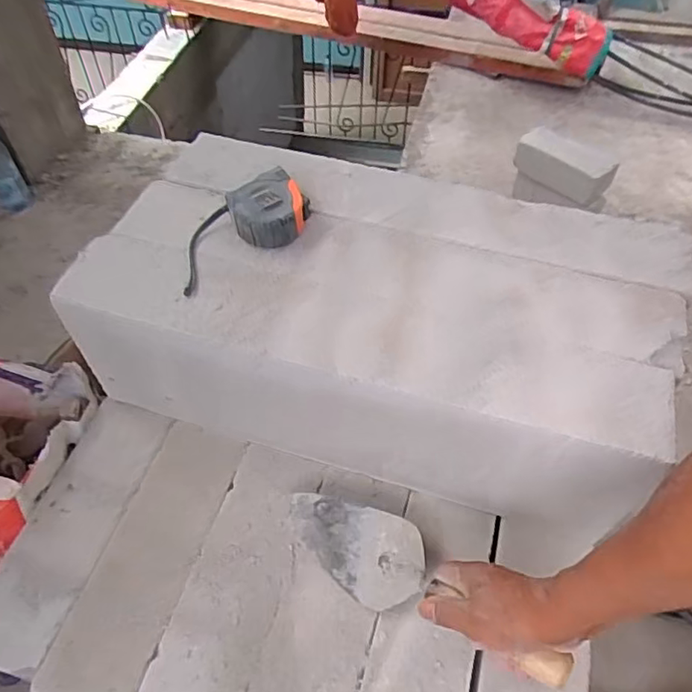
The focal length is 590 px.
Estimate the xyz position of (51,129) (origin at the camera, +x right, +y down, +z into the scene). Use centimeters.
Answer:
(-78.9, -58.1, 157.4)

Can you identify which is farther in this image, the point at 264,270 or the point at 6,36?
the point at 6,36

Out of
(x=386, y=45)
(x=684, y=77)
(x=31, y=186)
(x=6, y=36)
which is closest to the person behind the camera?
(x=6, y=36)

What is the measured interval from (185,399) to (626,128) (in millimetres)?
1671

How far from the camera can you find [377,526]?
0.62m

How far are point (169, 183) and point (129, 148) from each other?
3.784 ft

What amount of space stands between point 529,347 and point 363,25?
1.92 meters

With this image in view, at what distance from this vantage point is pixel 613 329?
0.57 meters

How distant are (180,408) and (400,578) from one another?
316 millimetres

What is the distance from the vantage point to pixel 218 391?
622mm

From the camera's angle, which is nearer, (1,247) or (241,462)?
(241,462)

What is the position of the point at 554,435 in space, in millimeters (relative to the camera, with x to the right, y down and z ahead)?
(177, 76, 498)

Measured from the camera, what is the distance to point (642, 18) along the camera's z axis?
2.27m

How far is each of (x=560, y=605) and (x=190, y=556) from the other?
38.0 cm

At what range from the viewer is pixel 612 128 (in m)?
1.77

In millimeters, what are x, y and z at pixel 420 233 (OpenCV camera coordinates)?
(81, -123, 641)

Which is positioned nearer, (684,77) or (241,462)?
(241,462)

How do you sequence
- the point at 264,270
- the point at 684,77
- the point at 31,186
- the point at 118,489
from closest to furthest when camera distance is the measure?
the point at 264,270
the point at 118,489
the point at 31,186
the point at 684,77

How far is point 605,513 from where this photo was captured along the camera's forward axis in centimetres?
57.8

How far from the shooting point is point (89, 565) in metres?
0.62

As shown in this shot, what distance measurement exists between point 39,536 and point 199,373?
25.4cm

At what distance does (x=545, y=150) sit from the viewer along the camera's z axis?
130.2cm

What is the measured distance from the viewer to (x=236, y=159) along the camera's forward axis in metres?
0.69
